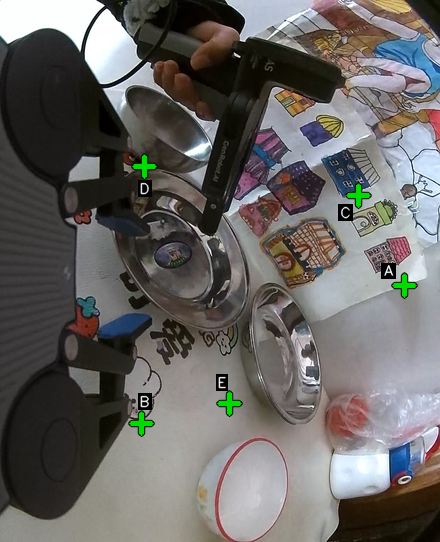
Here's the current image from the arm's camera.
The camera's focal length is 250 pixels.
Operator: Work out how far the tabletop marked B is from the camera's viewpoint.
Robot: 135mm
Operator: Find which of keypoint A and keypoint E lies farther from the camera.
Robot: keypoint A
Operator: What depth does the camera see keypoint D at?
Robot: 242mm
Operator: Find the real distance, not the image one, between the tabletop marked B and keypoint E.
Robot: 89mm
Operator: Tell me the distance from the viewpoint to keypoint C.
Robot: 259mm
